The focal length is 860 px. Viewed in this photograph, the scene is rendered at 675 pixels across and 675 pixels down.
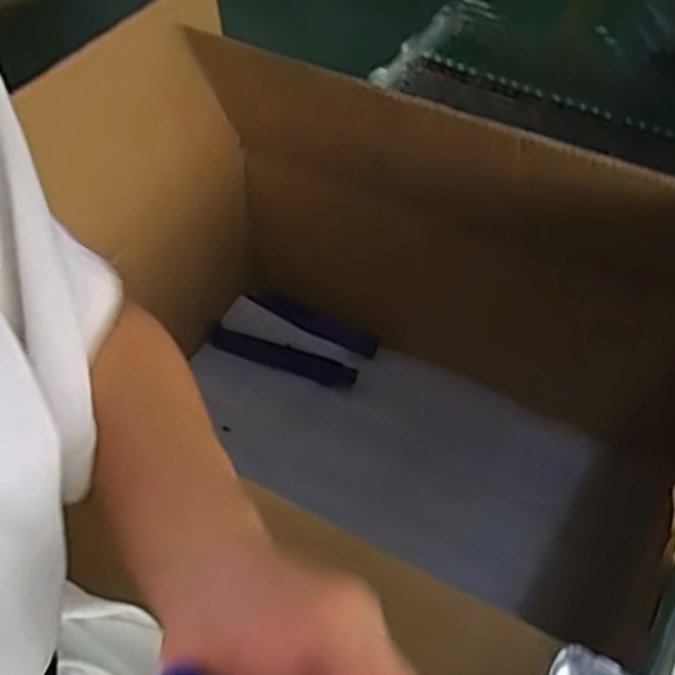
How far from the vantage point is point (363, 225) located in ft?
2.996

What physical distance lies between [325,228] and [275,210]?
6.5cm

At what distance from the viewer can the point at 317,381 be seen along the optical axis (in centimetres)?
95.8

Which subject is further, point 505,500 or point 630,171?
point 505,500

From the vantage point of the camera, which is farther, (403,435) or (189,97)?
(403,435)

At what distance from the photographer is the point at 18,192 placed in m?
0.314

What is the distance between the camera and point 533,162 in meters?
0.665

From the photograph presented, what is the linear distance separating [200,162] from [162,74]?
0.096 metres

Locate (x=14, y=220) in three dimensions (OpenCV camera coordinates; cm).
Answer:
(-11.8, -4.3, 31.9)

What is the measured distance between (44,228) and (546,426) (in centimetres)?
65.7

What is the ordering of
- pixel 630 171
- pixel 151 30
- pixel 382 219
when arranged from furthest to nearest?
pixel 382 219 → pixel 151 30 → pixel 630 171

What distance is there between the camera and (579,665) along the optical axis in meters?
0.369

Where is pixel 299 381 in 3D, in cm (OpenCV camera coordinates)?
(-4.2, 5.0, 95.8)

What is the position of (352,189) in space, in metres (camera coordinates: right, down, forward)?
(0.014, -0.148, 0.885)

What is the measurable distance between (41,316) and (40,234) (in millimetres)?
33

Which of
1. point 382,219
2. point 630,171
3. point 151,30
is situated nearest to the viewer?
point 630,171

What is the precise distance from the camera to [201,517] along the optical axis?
12.92 inches

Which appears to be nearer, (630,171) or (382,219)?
(630,171)

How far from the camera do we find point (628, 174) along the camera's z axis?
2.067 ft

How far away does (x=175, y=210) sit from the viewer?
36.28 inches

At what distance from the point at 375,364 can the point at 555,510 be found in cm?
25.3

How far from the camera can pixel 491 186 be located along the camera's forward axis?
0.749 metres

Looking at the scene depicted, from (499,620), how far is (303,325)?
1.658 ft
